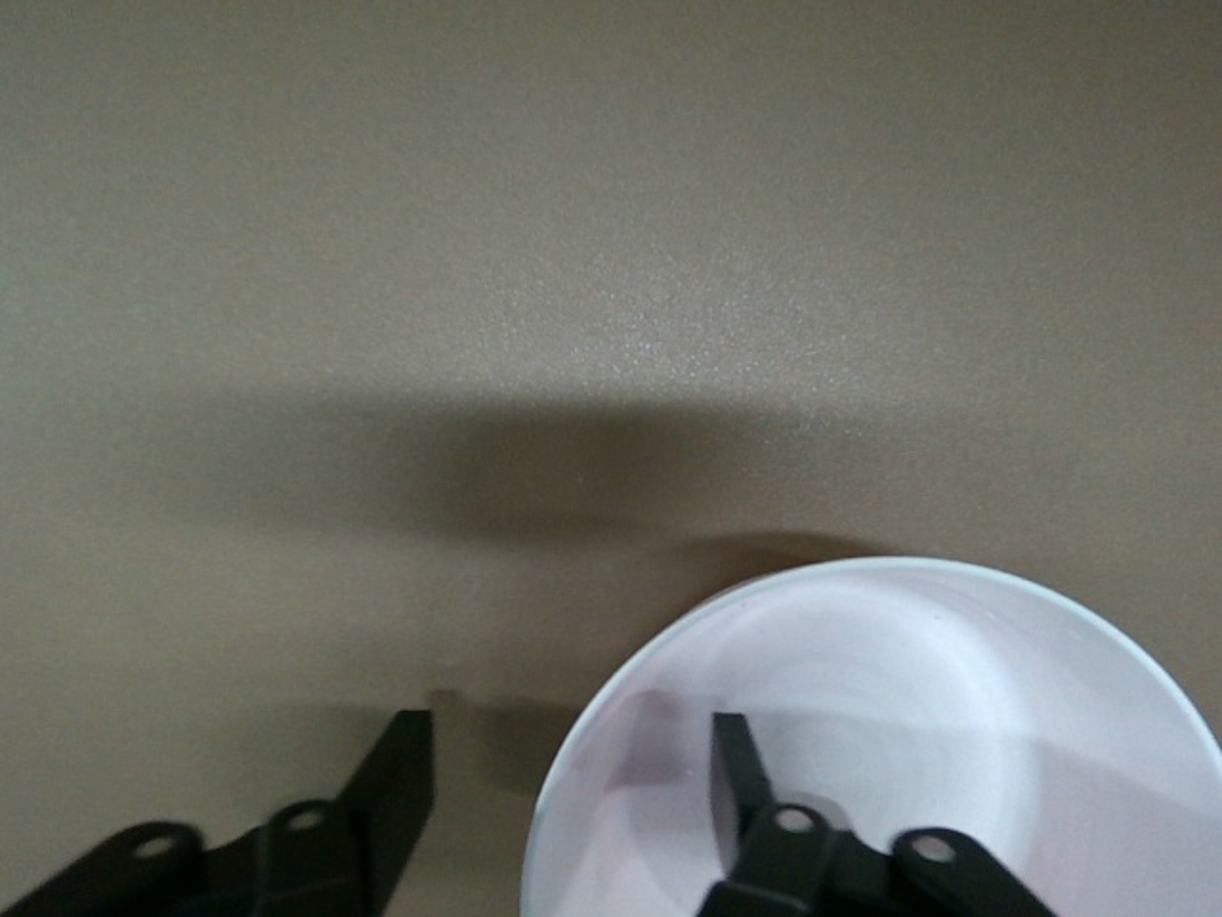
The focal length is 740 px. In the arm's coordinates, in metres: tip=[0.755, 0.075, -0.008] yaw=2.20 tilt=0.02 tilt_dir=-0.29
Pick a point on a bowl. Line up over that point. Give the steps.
Bowl: at (919, 746)
Where the gripper would land: (570, 746)
Error right in the picture ≈ 0.074 m
Error up in the picture ≈ 0.004 m
Picture right, in the arm's axes = (cos(yaw), sin(yaw)) = (cos(2.20), sin(2.20)) = (-0.589, 0.808)
Picture up, in the arm's axes = (-sin(yaw), cos(yaw)) = (-0.808, -0.589)
Move = error right × picture right + error up × picture up = 0.074 × (-0.589, 0.808) + 0.004 × (-0.808, -0.589) = (-0.047, 0.057) m
New position = tip + move = (0.755, 0.075) + (-0.047, 0.057) = (0.708, 0.132) m
Distance to move = √((-0.047)² + 0.057²) = 0.074 m
Lined up to begin with (within 0.02 m)? 0.074 ≥ 0.02, so no
